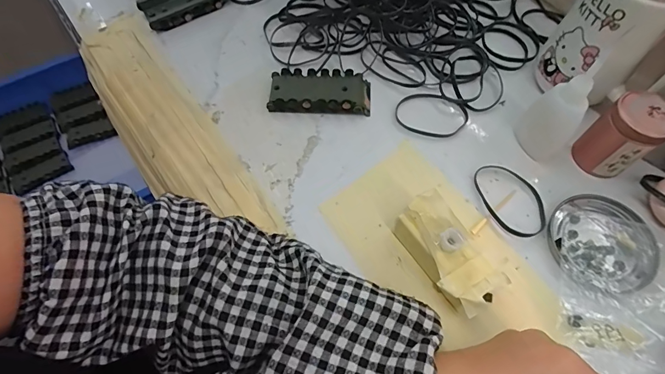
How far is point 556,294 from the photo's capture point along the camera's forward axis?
0.920ft

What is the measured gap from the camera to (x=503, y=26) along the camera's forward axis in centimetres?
41.8

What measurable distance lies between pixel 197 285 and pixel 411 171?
19.7 centimetres

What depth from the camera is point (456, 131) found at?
0.359 metres

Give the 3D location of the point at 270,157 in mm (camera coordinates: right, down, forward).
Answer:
(-56, -26, 344)

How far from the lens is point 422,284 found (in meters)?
0.291

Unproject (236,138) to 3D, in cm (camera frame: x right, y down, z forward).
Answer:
(-8.9, -4.5, 35.4)

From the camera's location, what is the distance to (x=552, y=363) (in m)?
0.208

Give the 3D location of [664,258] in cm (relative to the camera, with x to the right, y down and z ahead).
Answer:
(25.3, 5.4, 29.1)

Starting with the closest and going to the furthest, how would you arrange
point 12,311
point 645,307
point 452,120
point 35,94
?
point 12,311 → point 645,307 → point 452,120 → point 35,94

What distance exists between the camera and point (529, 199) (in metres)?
0.326

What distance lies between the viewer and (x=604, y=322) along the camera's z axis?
269 mm

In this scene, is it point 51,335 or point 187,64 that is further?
point 187,64

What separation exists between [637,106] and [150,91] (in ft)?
1.384

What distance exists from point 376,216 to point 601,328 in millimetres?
177

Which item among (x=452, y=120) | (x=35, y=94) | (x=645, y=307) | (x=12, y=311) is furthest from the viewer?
(x=35, y=94)

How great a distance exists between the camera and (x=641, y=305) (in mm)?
273

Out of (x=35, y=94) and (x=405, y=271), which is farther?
(x=35, y=94)

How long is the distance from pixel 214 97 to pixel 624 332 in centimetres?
39.0

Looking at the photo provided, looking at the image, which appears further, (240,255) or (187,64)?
(187,64)

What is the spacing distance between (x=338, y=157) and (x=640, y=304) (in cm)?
25.3

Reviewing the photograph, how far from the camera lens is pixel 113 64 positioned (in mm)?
399

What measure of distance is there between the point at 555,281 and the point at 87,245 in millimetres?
313
